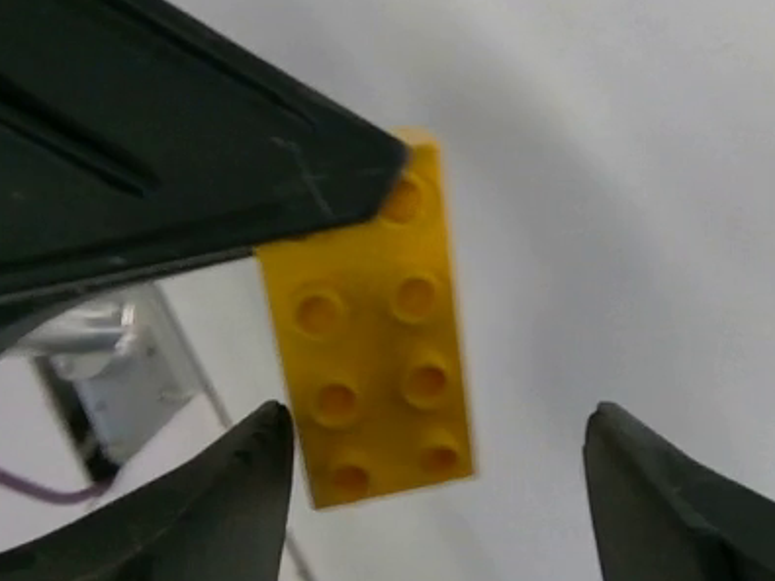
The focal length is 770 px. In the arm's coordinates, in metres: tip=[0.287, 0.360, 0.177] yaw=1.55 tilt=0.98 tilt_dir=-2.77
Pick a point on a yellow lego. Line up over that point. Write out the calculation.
Yellow lego: pixel (368, 337)
Going straight down, the gripper lands at: (439, 419)
Gap right in the image: about 0.000 m
Gap up in the image: about 0.016 m
Image right, in the arm's axes = (cos(yaw), sin(yaw)) = (cos(1.55), sin(1.55)) = (0.021, 1.000)
Image up, in the arm's axes = (-sin(yaw), cos(yaw)) = (-1.000, 0.021)
Move = gap right * image right + gap up * image up = 0.000 * (0.021, 1.000) + 0.016 * (-1.000, 0.021) = (-0.016, 0.000) m
New position = tip + move = (0.287, 0.360) + (-0.016, 0.000) = (0.271, 0.360) m
Distance to move = sqrt((-0.016)^2 + 0.000^2) = 0.016 m
Lined up to begin with (within 0.02 m)? 0.016 < 0.02, so yes
